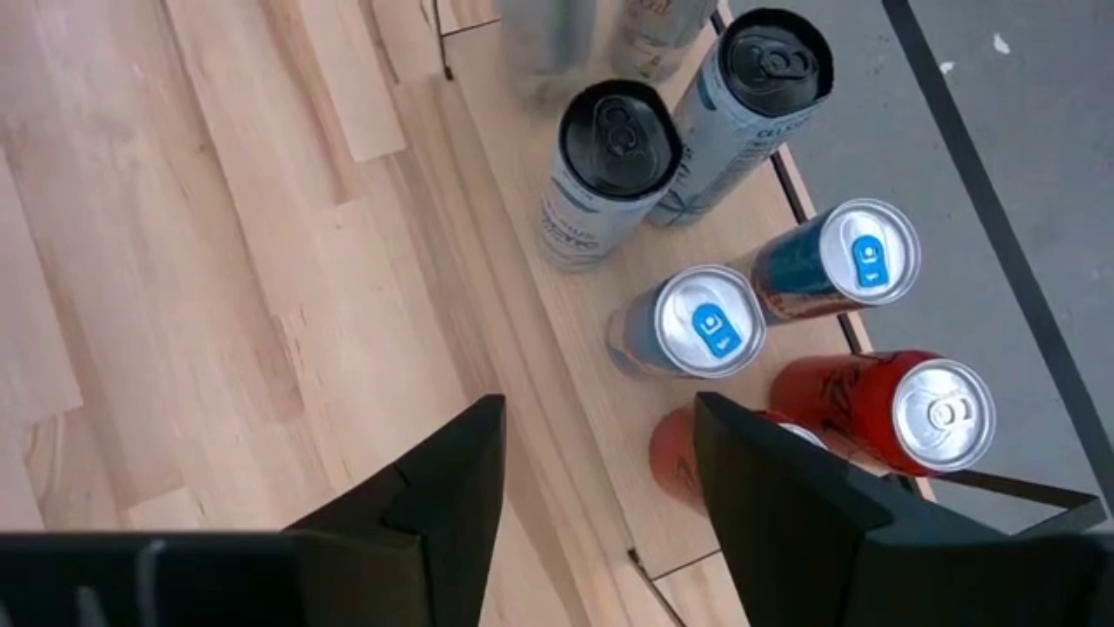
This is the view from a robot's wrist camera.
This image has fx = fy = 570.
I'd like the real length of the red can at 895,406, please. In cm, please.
12.3 centimeters.
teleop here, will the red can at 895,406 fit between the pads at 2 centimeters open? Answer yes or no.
No.
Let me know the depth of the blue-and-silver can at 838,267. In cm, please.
27.0 centimeters.
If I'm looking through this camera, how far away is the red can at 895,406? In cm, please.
27.5 centimeters.
